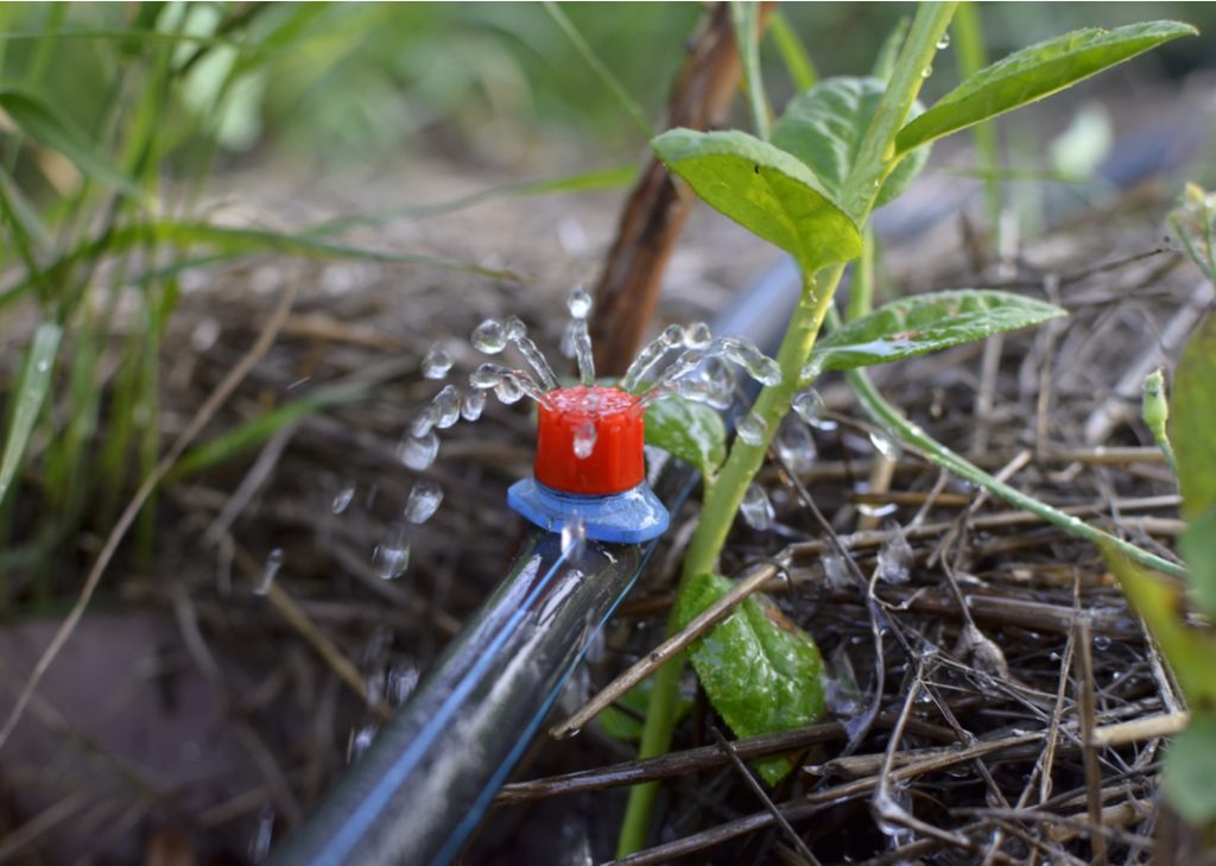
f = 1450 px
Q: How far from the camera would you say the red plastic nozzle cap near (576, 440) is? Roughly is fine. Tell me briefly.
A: It's roughly 7 inches from the lens.
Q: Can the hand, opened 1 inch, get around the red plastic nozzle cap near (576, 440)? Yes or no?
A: yes
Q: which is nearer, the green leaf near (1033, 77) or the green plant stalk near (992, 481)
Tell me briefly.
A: The green leaf is the nearer one.
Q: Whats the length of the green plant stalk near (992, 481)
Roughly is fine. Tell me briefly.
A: Roughly 2 inches.
